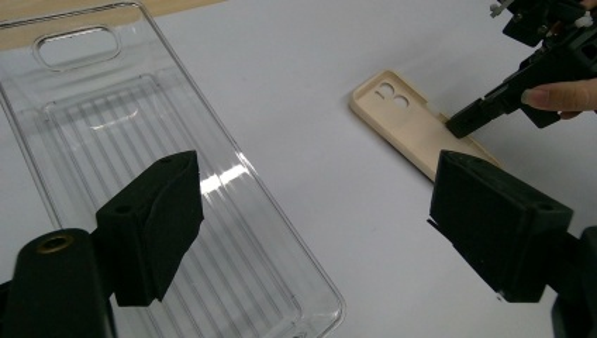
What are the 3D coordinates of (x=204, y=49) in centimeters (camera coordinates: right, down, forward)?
(-9.3, -12.0, 30.8)

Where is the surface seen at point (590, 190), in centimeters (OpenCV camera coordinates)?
(34.5, 2.6, 35.5)

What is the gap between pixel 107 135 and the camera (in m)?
0.243

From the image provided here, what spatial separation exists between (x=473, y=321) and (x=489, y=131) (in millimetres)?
218

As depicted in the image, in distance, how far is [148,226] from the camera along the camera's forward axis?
2.70 inches

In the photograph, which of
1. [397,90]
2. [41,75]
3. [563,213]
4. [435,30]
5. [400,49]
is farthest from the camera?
[435,30]

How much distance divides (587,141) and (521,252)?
0.467 metres

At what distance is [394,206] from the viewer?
280 millimetres

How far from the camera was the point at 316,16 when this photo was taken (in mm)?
374

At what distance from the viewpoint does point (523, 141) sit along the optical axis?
14.38 inches

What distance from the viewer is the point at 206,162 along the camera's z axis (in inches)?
9.98

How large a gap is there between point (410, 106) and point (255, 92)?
0.174 m

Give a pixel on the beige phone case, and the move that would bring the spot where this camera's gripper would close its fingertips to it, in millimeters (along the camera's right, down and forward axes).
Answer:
[414,127], offset (117, -51, 218)

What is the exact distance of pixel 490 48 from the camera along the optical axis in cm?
43.8

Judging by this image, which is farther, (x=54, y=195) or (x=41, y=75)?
(x=41, y=75)

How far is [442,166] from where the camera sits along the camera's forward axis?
0.091 m

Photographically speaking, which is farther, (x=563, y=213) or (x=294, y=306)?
(x=294, y=306)

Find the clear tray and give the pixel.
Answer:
(141, 141)

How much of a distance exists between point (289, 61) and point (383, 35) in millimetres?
144
